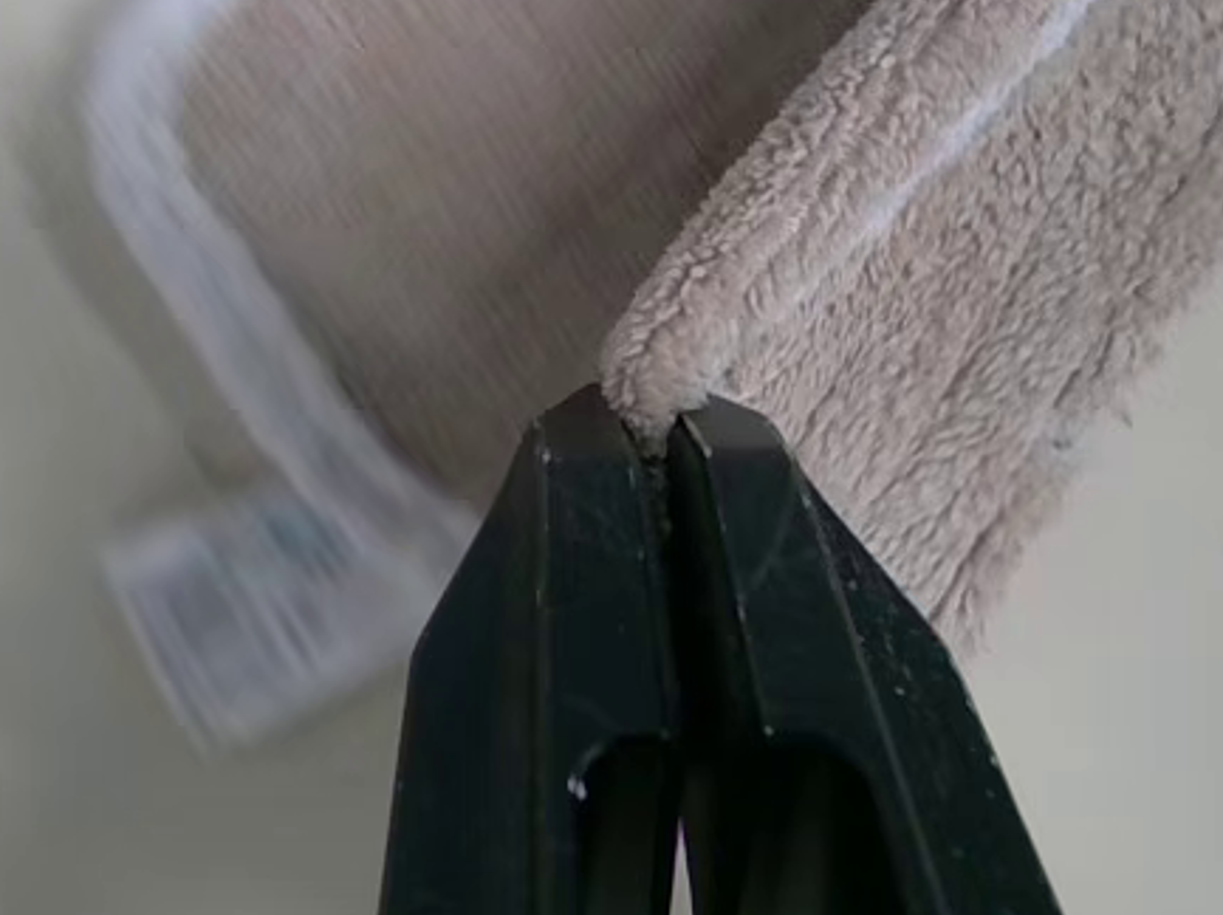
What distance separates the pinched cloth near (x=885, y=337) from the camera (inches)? Approx. 4.4 inches.
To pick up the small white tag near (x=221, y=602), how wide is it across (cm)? Approx. 2.6 centimetres.
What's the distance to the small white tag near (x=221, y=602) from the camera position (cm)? Approx. 12.6 centimetres.
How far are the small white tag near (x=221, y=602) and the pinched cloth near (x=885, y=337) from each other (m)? Approx. 0.078 metres.
